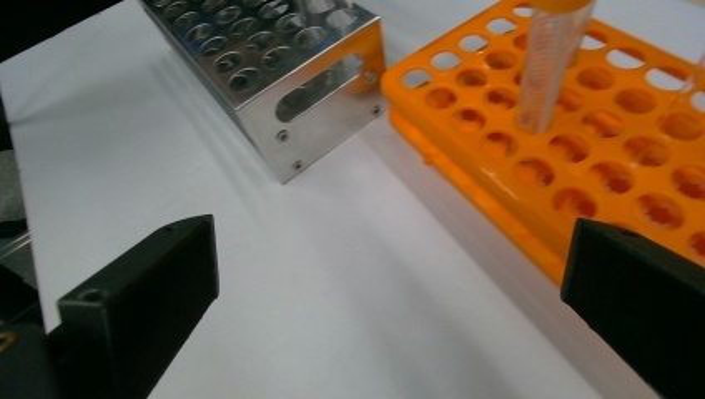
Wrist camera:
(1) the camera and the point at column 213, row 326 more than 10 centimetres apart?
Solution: Yes
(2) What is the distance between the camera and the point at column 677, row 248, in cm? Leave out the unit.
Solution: 14.0
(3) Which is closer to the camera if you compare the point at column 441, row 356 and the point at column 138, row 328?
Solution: point at column 138, row 328
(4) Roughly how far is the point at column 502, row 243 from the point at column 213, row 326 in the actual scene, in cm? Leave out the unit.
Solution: 17.4
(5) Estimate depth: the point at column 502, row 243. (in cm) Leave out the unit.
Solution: 20.3
